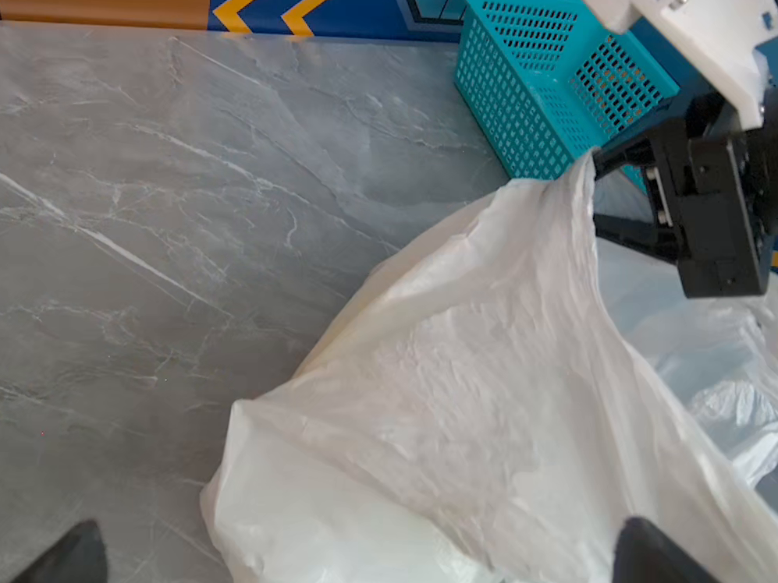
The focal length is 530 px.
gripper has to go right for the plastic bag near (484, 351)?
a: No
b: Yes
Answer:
b
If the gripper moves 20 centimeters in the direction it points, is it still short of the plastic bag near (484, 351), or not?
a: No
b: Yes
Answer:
a
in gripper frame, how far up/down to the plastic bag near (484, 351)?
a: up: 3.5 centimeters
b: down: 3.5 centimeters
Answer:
b
